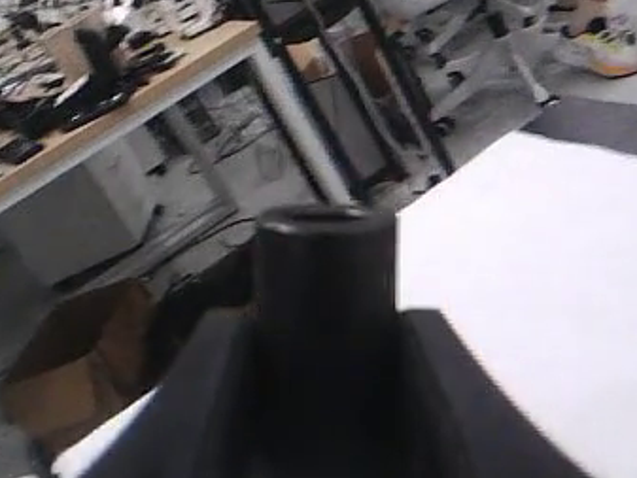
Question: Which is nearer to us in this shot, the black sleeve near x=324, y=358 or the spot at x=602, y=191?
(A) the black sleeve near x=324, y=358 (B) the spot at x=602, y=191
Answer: A

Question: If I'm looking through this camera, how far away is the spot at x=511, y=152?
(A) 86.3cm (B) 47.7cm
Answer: A

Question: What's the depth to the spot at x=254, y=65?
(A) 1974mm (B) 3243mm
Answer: A

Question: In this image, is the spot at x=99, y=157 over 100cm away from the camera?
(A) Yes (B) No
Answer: A

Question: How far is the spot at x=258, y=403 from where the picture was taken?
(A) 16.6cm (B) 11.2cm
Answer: B

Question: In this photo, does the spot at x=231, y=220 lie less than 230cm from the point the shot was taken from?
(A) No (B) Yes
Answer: A

